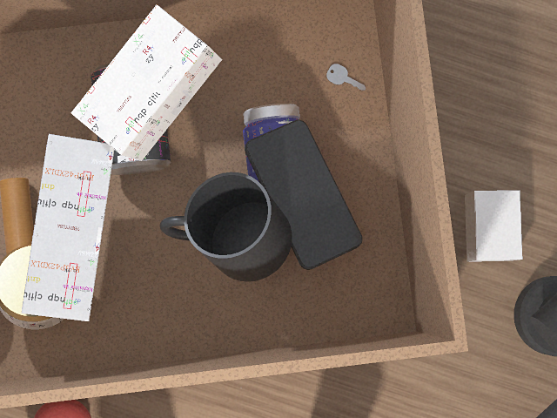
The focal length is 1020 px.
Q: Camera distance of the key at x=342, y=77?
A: It's 45 inches away.
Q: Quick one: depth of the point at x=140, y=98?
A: 36 inches.
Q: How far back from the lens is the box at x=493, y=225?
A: Maybe 43 inches.
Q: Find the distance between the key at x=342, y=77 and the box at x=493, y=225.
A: My estimate is 9 inches.
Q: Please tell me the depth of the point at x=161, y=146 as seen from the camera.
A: The camera is 42 inches from the point at x=161, y=146.
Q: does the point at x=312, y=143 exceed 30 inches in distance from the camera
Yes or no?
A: yes
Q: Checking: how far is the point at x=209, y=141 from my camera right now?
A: About 44 inches.
